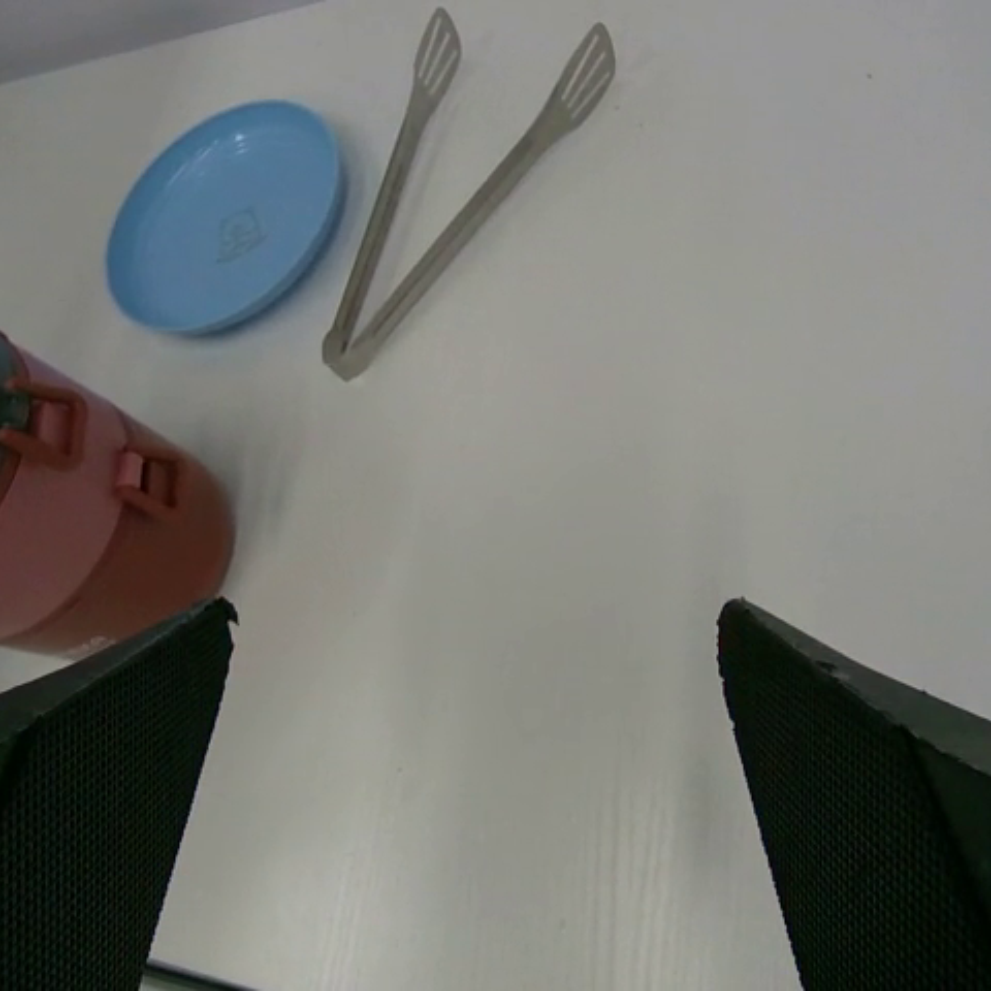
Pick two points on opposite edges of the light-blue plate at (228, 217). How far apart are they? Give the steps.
Actual size ≈ 19.8 cm
Opposite edges: (130, 316), (324, 122)
Size in pixels = √((324 − 130)² + (316 − 122)²) = 274 px
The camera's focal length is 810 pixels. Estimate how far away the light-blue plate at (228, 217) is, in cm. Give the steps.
Distance from the camera = focal length × actual size / size in pixels = 810 × 19.8 / 274 = 58.5 cm
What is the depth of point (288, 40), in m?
0.664
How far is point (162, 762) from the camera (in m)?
0.118
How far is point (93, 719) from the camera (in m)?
0.098
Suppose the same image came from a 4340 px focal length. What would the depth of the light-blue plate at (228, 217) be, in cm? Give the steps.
Distance from the camera = focal length × actual size / size in pixels = 4340 × 19.8 / 274 = 313.6 cm
